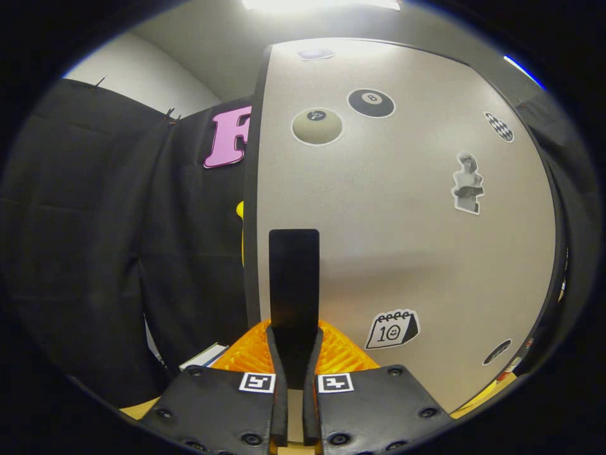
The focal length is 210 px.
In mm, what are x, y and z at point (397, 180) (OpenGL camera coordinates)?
(70, 41, -140)

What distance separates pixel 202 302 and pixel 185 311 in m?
0.11

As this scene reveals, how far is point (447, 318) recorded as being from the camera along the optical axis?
0.13m

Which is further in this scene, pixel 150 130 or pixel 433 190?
pixel 150 130

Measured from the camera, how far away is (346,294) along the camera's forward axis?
139 millimetres

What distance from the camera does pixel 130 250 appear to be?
0.61 m

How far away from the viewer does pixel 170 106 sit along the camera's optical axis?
1.05 m

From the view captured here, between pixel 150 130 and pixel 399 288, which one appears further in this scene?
pixel 150 130

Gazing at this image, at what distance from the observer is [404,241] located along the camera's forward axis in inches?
5.36

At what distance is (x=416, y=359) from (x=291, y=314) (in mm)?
133

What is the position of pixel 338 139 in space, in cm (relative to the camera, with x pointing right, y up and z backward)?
(2.8, 7.9, -14.8)

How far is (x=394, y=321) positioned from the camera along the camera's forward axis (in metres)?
0.13

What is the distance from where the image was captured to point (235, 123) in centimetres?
69.1

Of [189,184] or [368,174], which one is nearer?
[368,174]

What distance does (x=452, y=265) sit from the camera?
0.13m

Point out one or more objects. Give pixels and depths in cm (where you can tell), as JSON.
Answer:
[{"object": "shoe cabinet door", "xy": [406, 241], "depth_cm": 13.6}, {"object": "black upright handle", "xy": [294, 279]}]

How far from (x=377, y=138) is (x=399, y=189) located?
2.00 inches

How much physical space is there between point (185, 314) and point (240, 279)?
334 millimetres
